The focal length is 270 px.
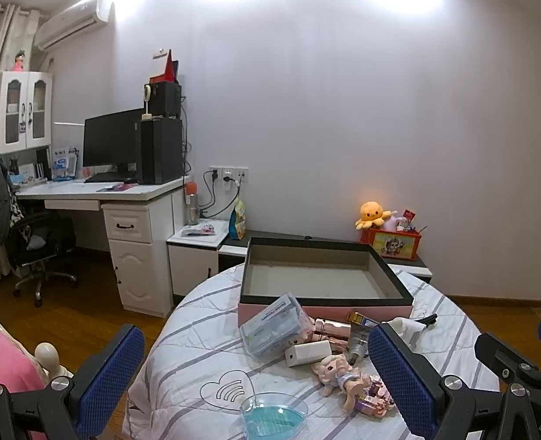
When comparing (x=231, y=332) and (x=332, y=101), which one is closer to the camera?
(x=231, y=332)

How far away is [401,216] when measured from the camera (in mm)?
1553

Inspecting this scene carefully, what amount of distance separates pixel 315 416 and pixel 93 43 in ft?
8.34

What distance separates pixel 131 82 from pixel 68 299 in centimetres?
156.6

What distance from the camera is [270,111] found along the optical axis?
4.965ft

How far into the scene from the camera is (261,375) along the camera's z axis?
291 millimetres

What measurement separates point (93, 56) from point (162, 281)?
6.100 feet

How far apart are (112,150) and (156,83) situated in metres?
0.57

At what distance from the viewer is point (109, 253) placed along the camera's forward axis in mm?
1946

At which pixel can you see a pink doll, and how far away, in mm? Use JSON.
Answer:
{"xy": [342, 374], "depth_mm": 260}

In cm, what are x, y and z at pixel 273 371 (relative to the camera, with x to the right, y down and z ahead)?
(0.6, 18.7, 29.9)

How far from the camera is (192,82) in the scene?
151.2 cm

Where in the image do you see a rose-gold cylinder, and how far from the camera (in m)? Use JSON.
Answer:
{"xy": [330, 327], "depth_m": 0.341}

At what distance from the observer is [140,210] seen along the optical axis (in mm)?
1196

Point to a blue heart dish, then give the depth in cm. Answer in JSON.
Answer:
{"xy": [271, 417], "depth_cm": 23.0}

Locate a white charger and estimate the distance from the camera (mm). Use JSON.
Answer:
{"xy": [306, 351], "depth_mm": 300}

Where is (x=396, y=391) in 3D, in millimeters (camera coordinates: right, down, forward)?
(46, 59, 74)

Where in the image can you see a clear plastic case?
[273,325]

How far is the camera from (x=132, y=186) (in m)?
1.31

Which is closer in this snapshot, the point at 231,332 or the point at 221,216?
the point at 231,332

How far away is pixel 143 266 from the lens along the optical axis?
1294 mm

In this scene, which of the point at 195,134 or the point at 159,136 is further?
the point at 195,134
